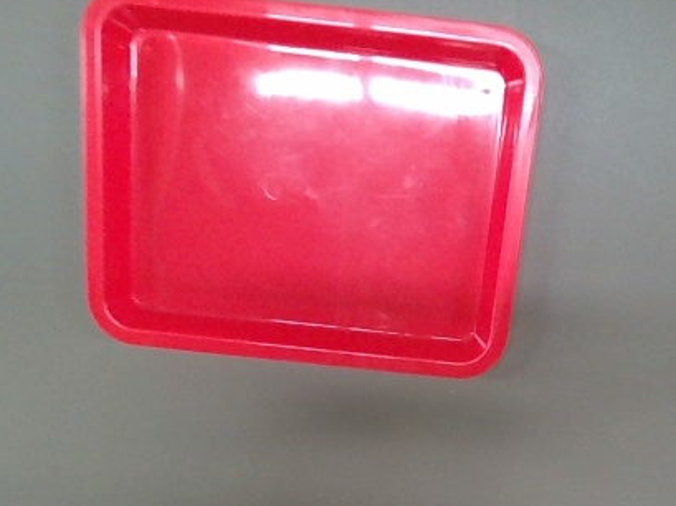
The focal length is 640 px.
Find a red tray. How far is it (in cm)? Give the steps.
Location: (303, 10)
Edge pixels: (85, 158), (526, 209)
Span in the image = sqrt((526 - 85)^2 + (209 - 158)^2) = 444 px
Physical span: about 33.3 cm
Depth = focal length * physical span / span in the image = 640 * 33.3 / 444 = 48.0 cm
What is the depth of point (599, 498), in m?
0.573
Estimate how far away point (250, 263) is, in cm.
52.0
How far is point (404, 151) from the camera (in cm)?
49.9
